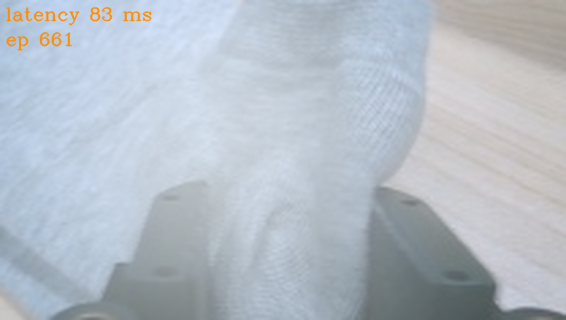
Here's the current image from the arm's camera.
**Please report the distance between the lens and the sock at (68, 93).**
Approx. 12.7 cm.

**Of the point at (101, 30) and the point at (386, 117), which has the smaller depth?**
The point at (386, 117).

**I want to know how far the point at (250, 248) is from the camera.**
Approx. 9.0 cm.

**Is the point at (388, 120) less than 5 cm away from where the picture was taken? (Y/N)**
N.

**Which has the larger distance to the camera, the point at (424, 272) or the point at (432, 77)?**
The point at (432, 77).

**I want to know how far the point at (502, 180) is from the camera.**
Approx. 12.5 cm.

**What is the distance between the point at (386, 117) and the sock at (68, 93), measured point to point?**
Approx. 7.1 cm.

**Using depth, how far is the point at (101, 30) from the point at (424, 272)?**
Approx. 10.0 cm.

